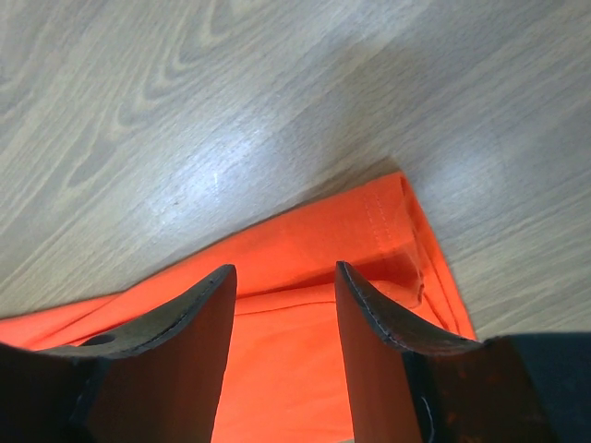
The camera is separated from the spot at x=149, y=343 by 7.0 cm.
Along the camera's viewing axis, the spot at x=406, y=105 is 17.5 cm out.
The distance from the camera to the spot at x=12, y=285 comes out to 26.7 cm.
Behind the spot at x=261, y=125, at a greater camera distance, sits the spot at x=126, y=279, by 5.6 cm.
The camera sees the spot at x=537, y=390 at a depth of 3.1 cm.
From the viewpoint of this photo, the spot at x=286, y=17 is 16.9 cm away.
